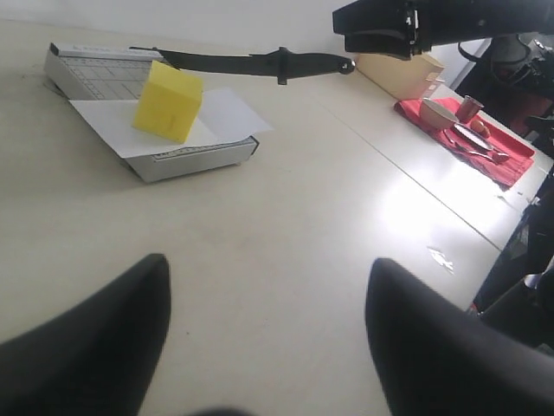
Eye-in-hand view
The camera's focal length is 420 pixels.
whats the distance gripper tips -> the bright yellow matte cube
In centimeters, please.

Estimated at 37 cm.

